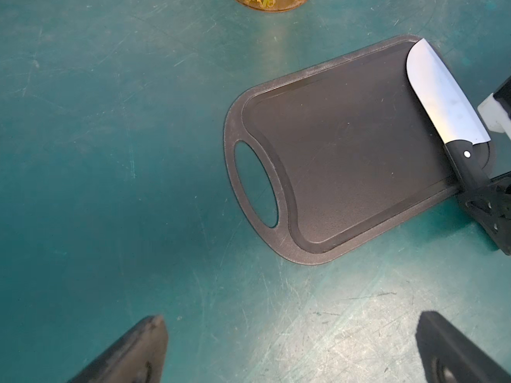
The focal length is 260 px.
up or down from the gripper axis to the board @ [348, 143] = down
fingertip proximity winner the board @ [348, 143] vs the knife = board
